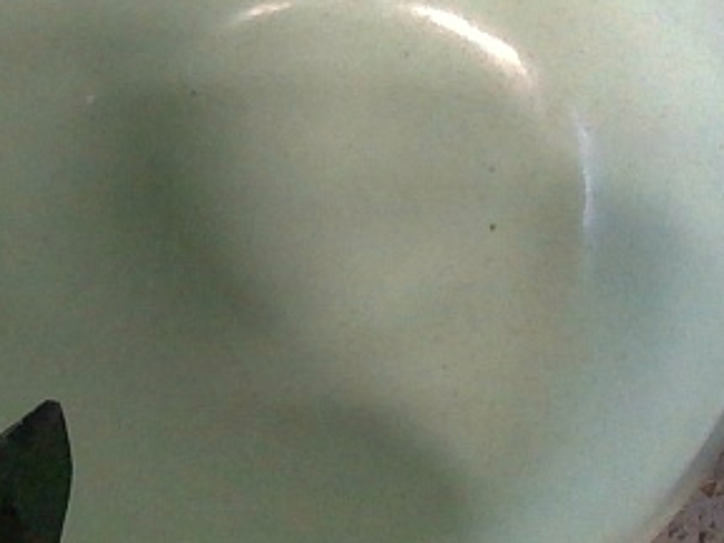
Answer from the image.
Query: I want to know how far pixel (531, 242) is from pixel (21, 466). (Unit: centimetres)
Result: Estimated: 11.0 cm.
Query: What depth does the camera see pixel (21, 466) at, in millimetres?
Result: Approximately 89 mm.
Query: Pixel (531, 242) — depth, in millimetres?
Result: It's 178 mm away.
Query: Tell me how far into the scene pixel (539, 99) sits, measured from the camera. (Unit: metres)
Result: Looks like 0.178 m.
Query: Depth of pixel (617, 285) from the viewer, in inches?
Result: Somewhere near 6.6 in.
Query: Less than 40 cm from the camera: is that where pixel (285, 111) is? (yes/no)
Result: yes
